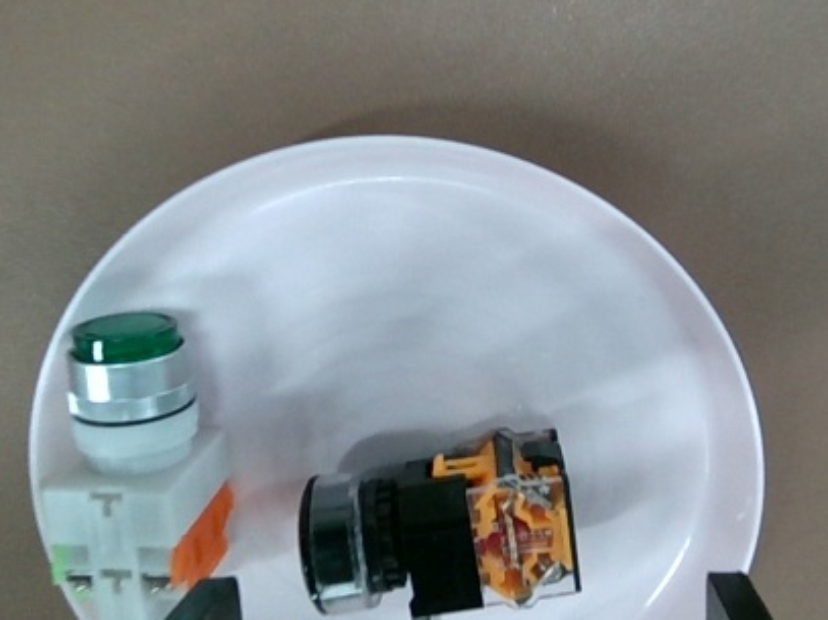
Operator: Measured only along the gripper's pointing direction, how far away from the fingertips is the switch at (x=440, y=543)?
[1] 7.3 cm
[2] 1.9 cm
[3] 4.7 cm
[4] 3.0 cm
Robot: 4
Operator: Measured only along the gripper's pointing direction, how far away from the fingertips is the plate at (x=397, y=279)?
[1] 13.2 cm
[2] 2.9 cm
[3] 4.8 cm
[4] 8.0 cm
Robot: 3
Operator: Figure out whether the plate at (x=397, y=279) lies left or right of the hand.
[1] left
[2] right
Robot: 1
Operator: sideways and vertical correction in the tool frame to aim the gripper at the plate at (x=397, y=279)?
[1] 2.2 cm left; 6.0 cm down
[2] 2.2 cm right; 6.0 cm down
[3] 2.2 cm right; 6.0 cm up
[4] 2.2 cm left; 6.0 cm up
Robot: 4
